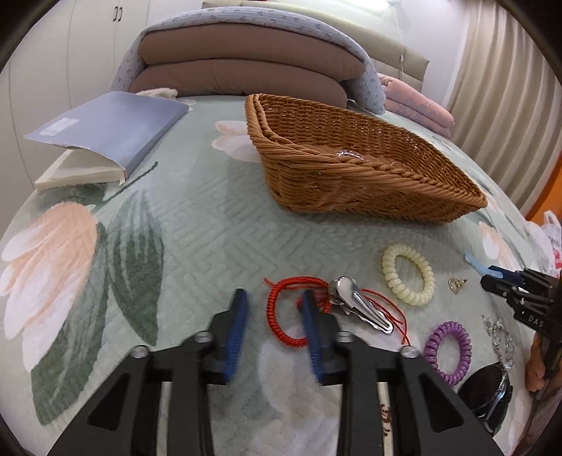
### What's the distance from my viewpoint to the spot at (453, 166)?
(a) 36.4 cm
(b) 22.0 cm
(b)

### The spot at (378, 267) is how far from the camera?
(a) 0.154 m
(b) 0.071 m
(a)

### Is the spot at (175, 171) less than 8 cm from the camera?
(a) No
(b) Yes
(a)

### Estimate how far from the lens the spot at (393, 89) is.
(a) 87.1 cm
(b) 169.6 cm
(a)

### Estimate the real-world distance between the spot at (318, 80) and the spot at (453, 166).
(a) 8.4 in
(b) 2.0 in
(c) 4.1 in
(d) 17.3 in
(d)

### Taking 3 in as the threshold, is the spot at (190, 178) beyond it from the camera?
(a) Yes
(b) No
(a)

